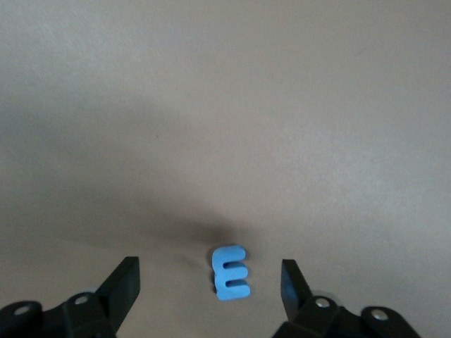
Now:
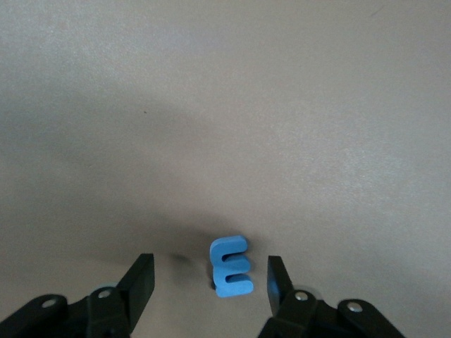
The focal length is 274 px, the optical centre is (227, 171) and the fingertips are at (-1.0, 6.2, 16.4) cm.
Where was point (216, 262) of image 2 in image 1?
[218, 268]
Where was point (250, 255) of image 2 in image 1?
[248, 263]
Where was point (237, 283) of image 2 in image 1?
[236, 287]
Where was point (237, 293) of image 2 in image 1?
[235, 296]
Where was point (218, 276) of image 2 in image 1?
[219, 281]
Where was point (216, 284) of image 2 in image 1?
[217, 288]
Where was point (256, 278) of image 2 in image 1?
[253, 283]
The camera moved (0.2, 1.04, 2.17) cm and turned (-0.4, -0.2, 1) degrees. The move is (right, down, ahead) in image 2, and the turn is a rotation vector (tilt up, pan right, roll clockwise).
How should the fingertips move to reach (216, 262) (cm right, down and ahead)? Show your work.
In image 1: (218, 268)
Lens distortion: small
With the camera's turn undone = (218, 268) rotated by (0.4, 0.2, -1) degrees = (221, 266)
Parallax in x = 221 - 216 = 5 px, too small to triangulate
Depth ≈ 16.8 cm
Right of the camera = (x - centre x) × depth / focal length = (216 - 227) × 16.8 / 274 = -0.7 cm
Down from the camera = (y - centre y) × depth / focal length = (262 - 171) × 16.8 / 274 = 5.6 cm
From the fingertips = (right, down, depth) - fingertips = (-0.7, 5.6, 16.8) - (-1.0, 6.2, 16.4) = (0.3, -0.6, 0.4) cm
If I closed now, would that point be between the fingertips? yes
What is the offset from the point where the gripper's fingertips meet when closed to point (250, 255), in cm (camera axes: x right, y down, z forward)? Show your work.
In image 1: (248, 263)
Lens distortion: small
With the camera's turn undone = (248, 263) rotated by (0.4, 0.2, -1) degrees = (250, 261)
Parallax in y = 261 - 255 = 6 px, too small to triangulate
Depth ≈ 17.7 cm
Right of the camera = (x - centre x) × depth / focal length = (250 - 227) × 17.7 / 274 = 1.5 cm
Down from the camera = (y - centre y) × depth / focal length = (255 - 171) × 17.7 / 274 = 5.4 cm
From the fingertips = (right, down, depth) - fingertips = (1.5, 5.4, 17.7) - (-1.0, 6.2, 16.4) = (2.5, -0.8, 1.3) cm
If I closed now, would that point be between the fingertips? maybe
